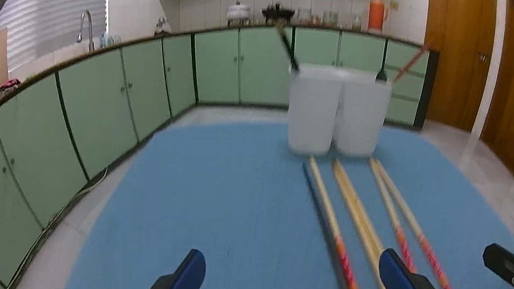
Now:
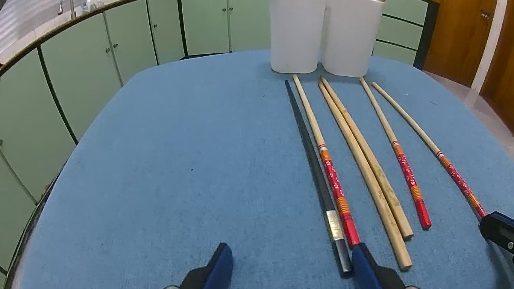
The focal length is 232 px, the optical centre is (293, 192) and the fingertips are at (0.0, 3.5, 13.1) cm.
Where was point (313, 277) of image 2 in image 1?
out of view
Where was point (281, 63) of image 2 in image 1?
[299, 144]
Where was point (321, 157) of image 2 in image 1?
[337, 248]
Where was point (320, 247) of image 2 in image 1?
out of view
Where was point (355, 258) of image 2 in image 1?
out of view
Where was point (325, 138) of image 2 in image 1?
[340, 228]
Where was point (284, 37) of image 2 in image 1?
[303, 120]
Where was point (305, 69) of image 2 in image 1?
[320, 150]
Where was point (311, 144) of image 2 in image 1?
[329, 234]
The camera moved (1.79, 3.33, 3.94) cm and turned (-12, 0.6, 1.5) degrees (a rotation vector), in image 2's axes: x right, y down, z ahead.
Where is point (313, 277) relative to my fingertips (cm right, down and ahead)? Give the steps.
Match in image 1: out of view, so can't triangulate
Depth ≈ 11.7 cm
Right of the camera ≈ 1.1 cm
Down from the camera ≈ 4.6 cm
Offset = (right, down, depth) − fingertips = (1.1, 4.6, 11.7) − (0.0, 3.5, 13.1) = (1.1, 1.1, -1.4) cm
Is that point where the fingertips would close? yes
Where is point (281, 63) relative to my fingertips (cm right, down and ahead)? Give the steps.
Match in image 1: (299, 144)
Lens distortion: too large to triangulate
Depth ≈ 27.7 cm
Right of the camera ≈ -1.6 cm
Down from the camera ≈ -17.2 cm
Offset = (right, down, depth) − fingertips = (-1.6, -17.2, 27.7) − (0.0, 3.5, 13.1) = (-1.6, -20.7, 14.6) cm
Is that point where the fingertips would close? no
